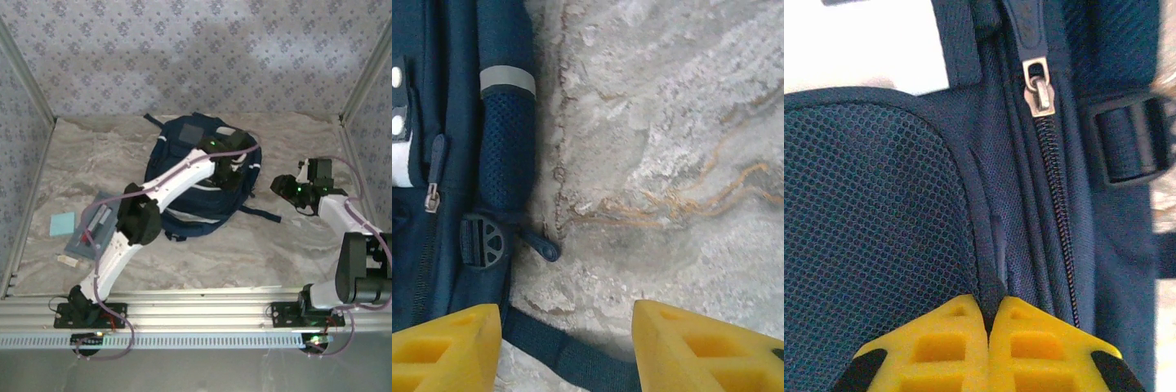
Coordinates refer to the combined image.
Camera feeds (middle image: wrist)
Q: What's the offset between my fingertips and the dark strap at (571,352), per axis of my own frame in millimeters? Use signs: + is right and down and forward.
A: 4, 92, 61
